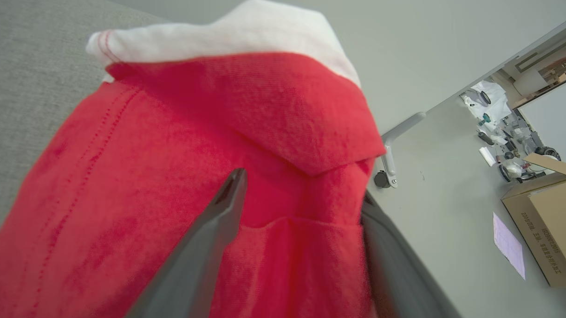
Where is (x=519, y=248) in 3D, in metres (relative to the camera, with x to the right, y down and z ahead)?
(1.181, 0.449, 1.091)

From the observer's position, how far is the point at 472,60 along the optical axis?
22.16 inches

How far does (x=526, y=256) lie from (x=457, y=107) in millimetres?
993

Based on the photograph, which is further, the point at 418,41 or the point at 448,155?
the point at 448,155

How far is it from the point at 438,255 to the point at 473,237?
297 mm

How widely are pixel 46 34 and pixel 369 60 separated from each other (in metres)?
0.584

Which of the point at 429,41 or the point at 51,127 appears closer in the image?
the point at 51,127

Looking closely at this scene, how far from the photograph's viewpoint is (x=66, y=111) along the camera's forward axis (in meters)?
0.127

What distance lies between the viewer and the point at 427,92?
2.150 ft

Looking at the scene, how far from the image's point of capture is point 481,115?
70.86 inches

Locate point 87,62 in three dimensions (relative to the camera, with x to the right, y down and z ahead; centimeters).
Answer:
(-13.1, -6.5, 14.7)

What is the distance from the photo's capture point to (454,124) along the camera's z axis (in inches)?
56.06

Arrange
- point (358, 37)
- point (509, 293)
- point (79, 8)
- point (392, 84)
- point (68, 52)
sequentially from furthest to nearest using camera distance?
point (509, 293)
point (392, 84)
point (358, 37)
point (79, 8)
point (68, 52)

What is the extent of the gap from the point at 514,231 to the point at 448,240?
2.113 ft

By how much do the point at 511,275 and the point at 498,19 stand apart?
3.580ft

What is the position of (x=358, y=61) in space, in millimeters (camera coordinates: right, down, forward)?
(184, -239, 556)

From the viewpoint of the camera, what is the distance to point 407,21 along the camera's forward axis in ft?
1.572

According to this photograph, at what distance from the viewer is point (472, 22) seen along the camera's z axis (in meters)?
0.477

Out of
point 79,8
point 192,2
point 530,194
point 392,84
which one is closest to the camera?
point 79,8

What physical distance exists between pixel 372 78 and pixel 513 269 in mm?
1137

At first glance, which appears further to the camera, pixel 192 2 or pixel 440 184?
pixel 440 184

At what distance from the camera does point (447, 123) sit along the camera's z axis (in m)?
1.391

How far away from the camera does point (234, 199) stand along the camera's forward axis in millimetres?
89
